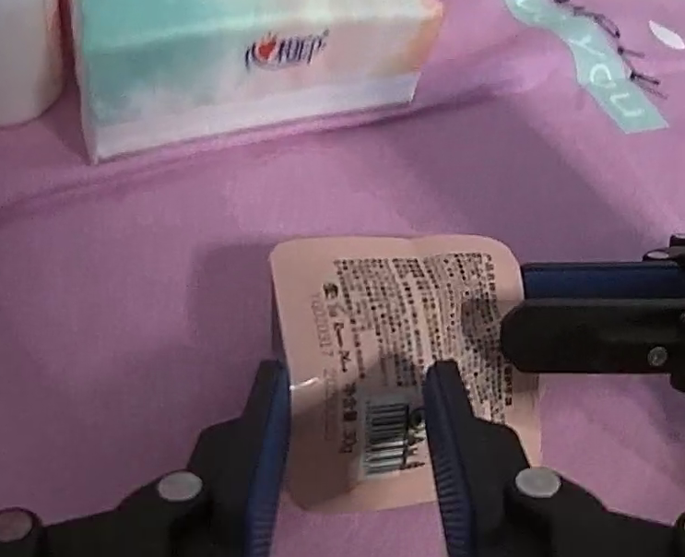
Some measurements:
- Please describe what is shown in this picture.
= Dark gripper jaws are positioned around a peach-coloured packet with printed text and a barcode, which lies on a purple cloth near a pastel-coloured pack.
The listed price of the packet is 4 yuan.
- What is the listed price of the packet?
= 4 yuan
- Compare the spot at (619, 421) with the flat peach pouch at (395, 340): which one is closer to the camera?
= flat peach pouch at (395, 340)
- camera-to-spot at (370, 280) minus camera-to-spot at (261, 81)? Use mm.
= -40
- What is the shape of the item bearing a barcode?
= Roughly rectangular with rounded corners
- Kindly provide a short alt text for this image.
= A gripper reaches toward a printed peach packet on a purple cloth.
